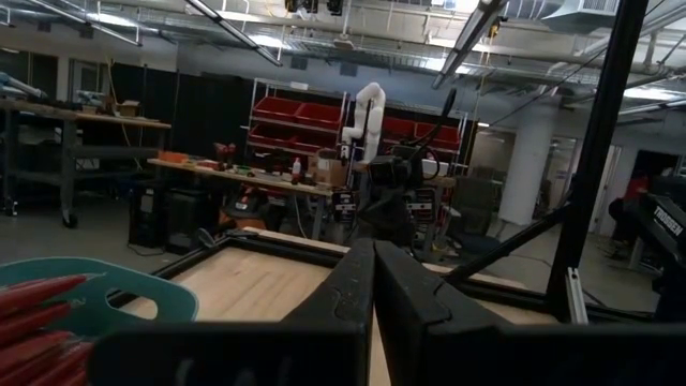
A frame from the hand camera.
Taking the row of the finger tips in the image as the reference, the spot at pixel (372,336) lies below it.
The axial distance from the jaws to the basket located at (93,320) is 18 centimeters.
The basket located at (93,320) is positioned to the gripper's left.
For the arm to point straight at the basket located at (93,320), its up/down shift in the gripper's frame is 17 centimeters down.
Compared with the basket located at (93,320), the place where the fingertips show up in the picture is higher.
